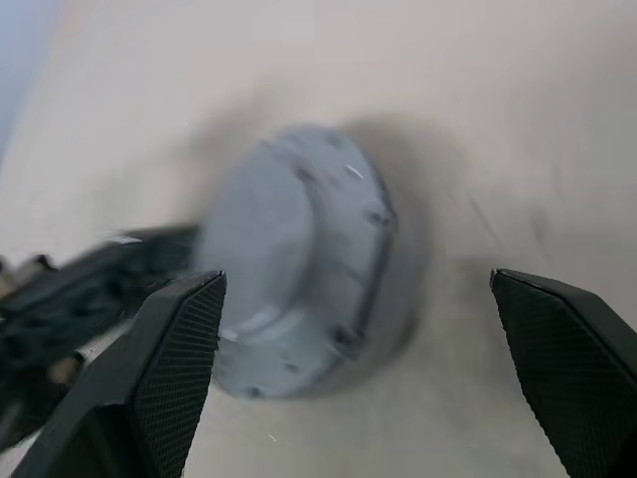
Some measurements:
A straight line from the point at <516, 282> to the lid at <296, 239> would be 5.6cm long.
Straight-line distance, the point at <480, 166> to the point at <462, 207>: 1.4cm.
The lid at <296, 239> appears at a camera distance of 11.1cm.
